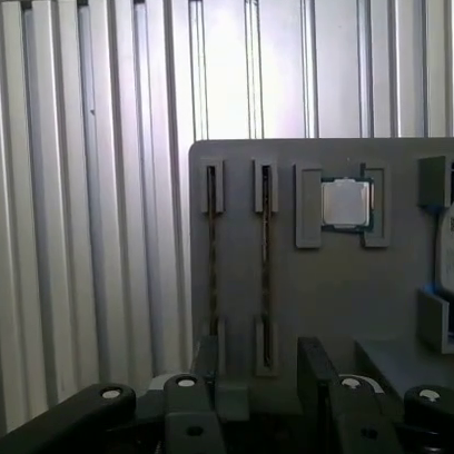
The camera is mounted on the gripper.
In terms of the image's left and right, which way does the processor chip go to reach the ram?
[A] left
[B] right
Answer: [A] left
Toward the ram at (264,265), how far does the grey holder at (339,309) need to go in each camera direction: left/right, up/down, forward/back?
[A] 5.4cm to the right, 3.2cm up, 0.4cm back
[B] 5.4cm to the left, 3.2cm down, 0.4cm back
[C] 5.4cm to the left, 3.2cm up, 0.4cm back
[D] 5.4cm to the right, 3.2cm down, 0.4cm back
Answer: [C] 5.4cm to the left, 3.2cm up, 0.4cm back
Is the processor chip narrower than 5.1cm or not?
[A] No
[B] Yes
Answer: [B] Yes
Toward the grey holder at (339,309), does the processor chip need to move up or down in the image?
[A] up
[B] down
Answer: [B] down
